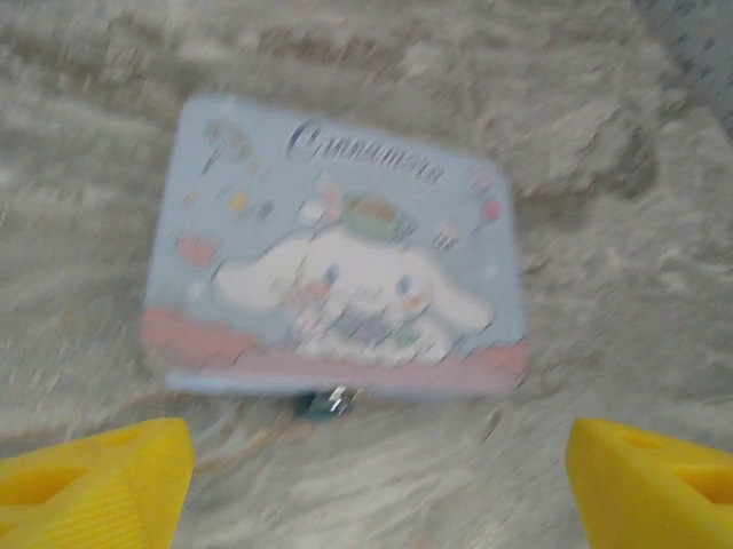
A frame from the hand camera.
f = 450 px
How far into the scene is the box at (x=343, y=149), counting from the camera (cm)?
22.0 cm
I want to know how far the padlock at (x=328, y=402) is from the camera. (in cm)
24.7 cm
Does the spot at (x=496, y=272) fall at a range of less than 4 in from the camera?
nope
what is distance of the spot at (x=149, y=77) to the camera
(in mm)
283 mm
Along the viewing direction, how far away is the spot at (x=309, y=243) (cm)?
19.8 cm
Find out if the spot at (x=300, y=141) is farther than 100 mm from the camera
yep
